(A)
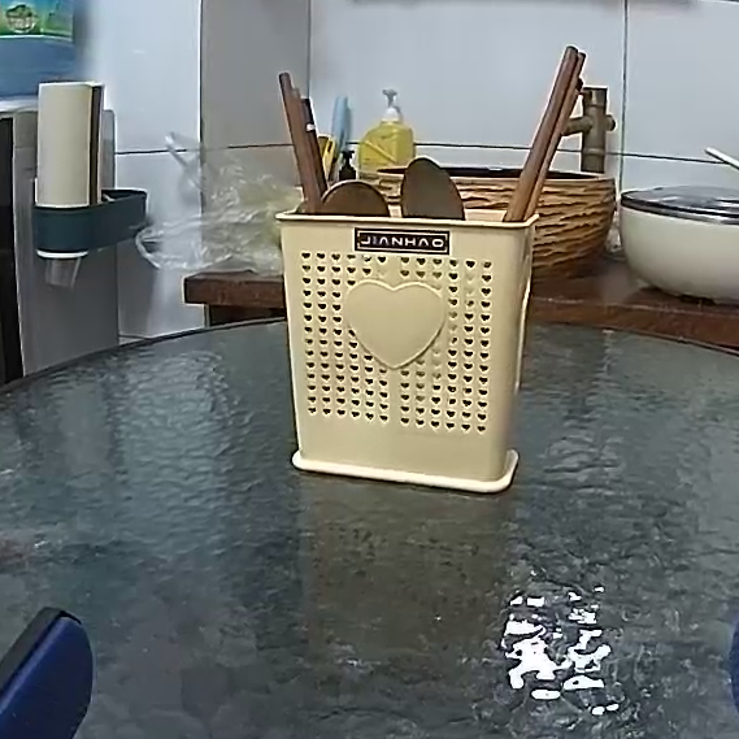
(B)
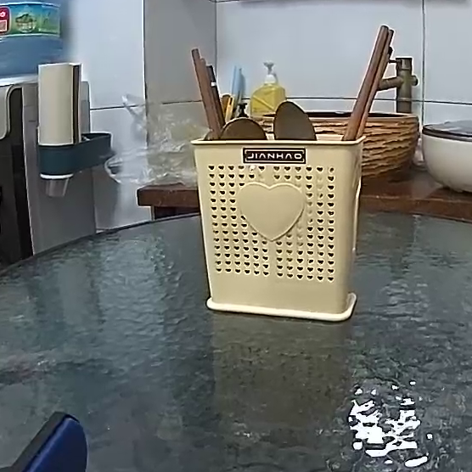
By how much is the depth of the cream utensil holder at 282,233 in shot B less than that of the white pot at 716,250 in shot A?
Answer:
0.477 m
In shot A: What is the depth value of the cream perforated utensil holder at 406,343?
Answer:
0.451 m
